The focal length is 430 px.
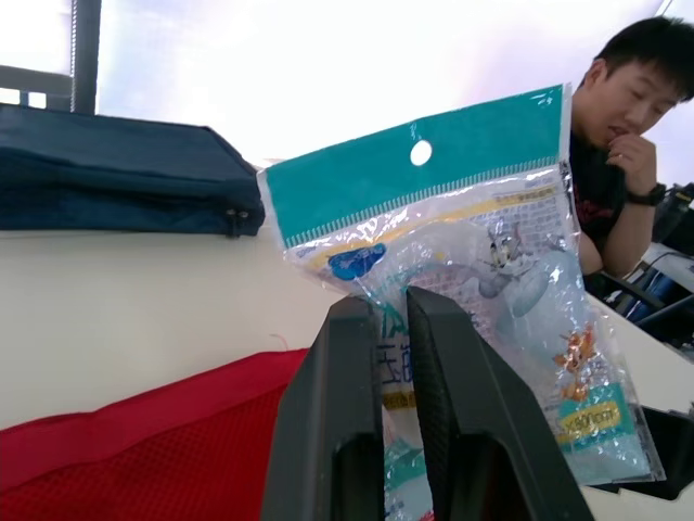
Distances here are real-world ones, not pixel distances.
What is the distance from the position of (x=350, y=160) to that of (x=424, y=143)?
0.019 m

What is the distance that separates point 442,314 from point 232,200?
392 mm

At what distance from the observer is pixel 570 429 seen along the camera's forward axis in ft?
0.374

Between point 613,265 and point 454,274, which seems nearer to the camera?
point 454,274

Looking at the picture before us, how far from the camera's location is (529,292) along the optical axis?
4.49 inches

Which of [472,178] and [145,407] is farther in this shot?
[145,407]

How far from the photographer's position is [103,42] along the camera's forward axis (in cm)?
64.8

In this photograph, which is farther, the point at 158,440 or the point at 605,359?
the point at 158,440

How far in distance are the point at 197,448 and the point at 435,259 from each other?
0.585 feet

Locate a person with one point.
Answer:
(620, 163)

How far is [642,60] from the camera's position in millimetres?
826

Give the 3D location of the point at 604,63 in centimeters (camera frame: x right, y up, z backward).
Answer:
(52.9, 40.9, -86.9)

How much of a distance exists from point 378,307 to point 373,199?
0.027m

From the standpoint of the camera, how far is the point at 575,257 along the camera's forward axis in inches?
4.78

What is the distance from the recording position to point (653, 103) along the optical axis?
83.4 cm

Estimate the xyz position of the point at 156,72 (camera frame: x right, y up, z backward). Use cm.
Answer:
(-32.5, 32.0, -71.2)

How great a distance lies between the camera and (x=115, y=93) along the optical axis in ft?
2.275

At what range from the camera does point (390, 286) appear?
10.3cm
